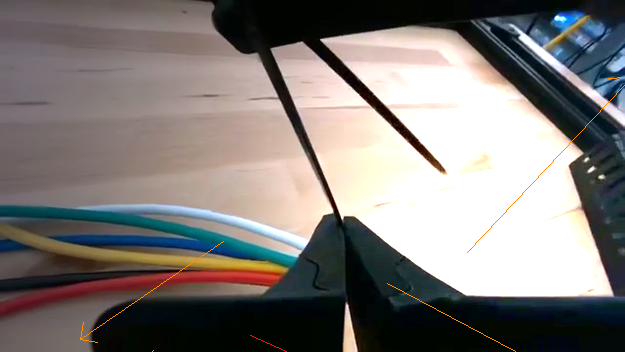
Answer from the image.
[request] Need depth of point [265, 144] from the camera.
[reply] About 17.2 cm
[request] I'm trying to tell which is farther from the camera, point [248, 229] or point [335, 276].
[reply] Point [248, 229]
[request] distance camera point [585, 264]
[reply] About 19.4 cm
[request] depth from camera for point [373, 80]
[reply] About 24.0 cm
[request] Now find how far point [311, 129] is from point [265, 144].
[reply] About 3.2 cm
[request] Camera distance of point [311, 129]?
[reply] About 18.9 cm
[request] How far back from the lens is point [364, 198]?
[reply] About 17.2 cm
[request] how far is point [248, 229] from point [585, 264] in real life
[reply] About 20.7 cm
